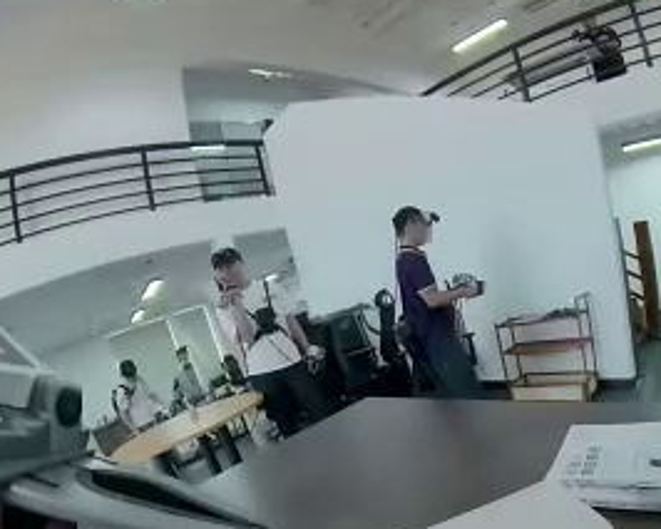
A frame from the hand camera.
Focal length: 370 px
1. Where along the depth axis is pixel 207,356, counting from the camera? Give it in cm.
544.6 cm.
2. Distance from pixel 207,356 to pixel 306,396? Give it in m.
3.396 m.
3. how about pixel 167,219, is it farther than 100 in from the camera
Yes.
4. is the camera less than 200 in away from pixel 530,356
Yes.
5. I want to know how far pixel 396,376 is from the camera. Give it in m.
3.290 m.
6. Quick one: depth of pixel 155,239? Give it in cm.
474.5 cm.
